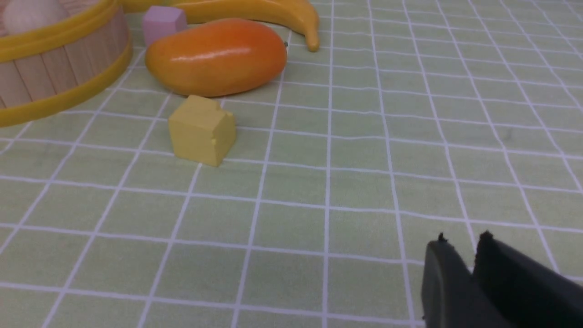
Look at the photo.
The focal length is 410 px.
the basket at <59, 68> compared to the point at <54, 293>, nearer	the point at <54, 293>
closer to camera (the point at <369, 140> vs the point at <178, 313>)	the point at <178, 313>
more distant of the point at <154, 307> / the point at <108, 50>	the point at <108, 50>
